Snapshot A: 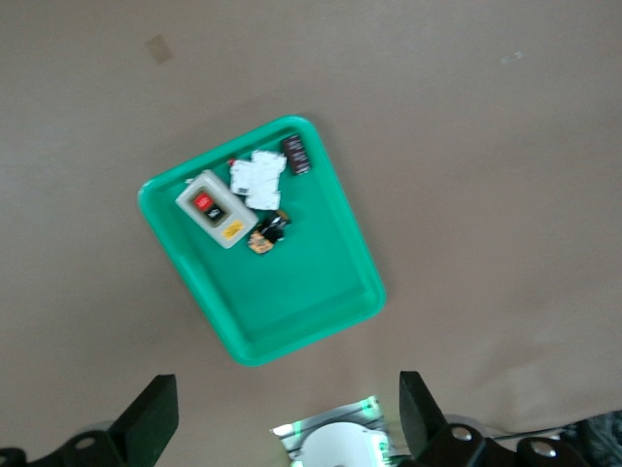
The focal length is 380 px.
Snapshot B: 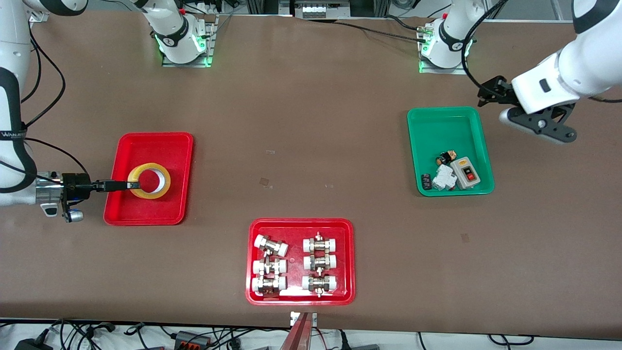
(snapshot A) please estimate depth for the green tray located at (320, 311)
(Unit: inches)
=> 24.3 inches
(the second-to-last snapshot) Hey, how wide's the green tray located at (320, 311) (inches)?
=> 10.5 inches
